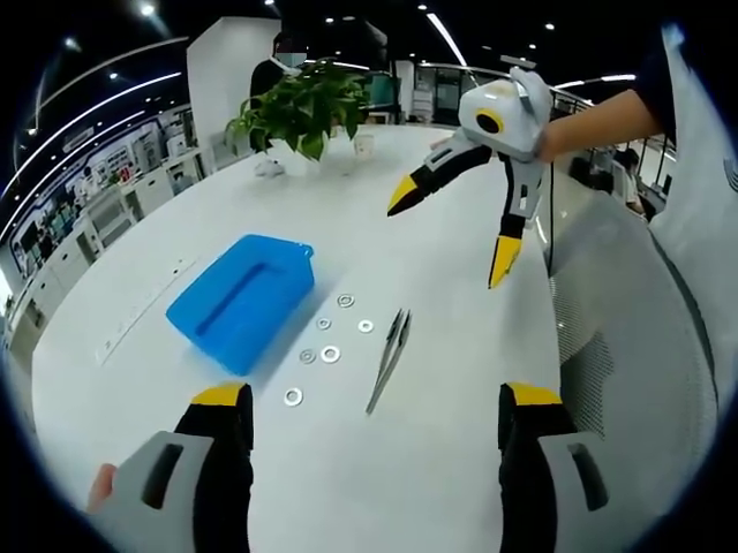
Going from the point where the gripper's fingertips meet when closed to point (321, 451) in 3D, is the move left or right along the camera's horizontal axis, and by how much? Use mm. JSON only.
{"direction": "left", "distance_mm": 48}

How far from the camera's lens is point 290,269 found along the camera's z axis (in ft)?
1.025

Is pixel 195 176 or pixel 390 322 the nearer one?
pixel 390 322

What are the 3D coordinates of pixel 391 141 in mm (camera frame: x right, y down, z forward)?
(77, -649, 1014)

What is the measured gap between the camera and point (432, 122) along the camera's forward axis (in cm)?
540.2

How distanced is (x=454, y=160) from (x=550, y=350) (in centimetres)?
23.5

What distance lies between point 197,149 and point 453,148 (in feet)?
10.038

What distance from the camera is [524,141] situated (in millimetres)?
150

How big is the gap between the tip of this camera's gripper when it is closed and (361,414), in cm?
9.3

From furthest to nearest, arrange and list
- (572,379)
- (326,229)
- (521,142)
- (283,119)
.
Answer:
(283,119) → (326,229) → (572,379) → (521,142)

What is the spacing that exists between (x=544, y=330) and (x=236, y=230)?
1.765 ft

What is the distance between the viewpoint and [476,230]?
0.400 meters

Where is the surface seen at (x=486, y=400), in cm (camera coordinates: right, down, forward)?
(10.2, 11.1, 18.9)

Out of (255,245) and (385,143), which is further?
(385,143)

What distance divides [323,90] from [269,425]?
65.7 cm

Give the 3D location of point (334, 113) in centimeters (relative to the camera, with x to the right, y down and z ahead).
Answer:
(-10.0, -41.5, 50.4)

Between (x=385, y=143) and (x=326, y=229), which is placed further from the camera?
(x=385, y=143)

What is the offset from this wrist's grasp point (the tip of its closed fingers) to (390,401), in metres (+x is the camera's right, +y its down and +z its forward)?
(0.010, 0.048, 0.081)

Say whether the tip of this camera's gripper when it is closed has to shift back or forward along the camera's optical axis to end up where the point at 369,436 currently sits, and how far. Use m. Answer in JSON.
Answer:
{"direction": "forward", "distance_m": 0.057}

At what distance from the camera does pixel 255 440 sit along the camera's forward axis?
0.532 feet

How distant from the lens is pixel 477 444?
6.29 inches

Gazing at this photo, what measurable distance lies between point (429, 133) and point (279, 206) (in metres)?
1.167

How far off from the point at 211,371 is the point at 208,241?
30.7 centimetres

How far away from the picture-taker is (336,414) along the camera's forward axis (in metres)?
0.188

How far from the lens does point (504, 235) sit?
198mm

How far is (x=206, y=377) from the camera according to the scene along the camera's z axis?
8.00 inches

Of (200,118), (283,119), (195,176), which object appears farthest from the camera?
(195,176)
